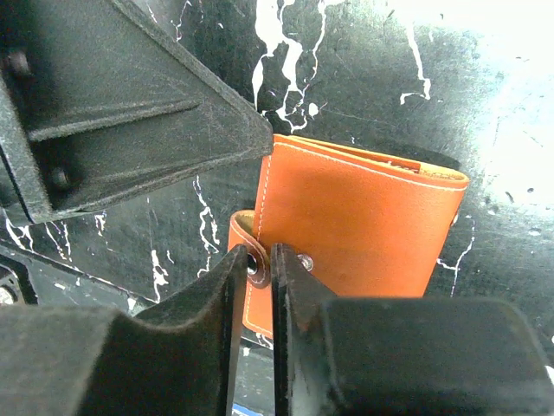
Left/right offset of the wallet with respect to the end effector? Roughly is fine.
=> 0.04 m right
